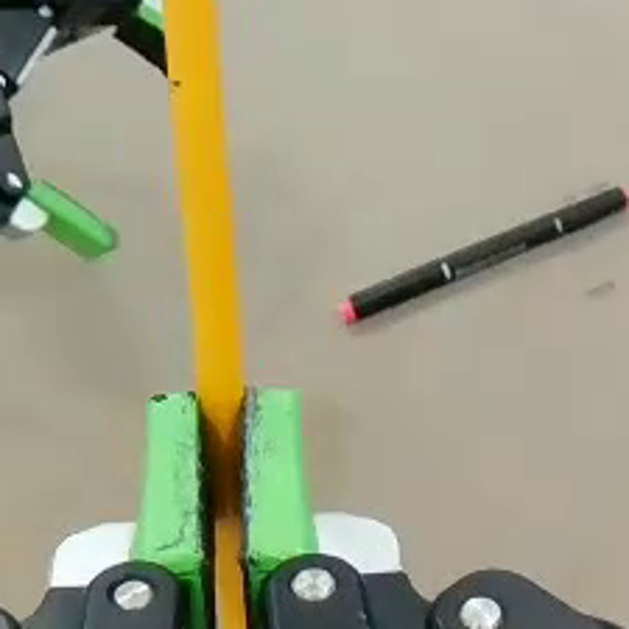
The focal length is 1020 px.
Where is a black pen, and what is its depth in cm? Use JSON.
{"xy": [582, 213], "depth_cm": 40.8}
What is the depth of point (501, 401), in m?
0.370
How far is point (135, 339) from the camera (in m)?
0.471
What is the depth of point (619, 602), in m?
0.295
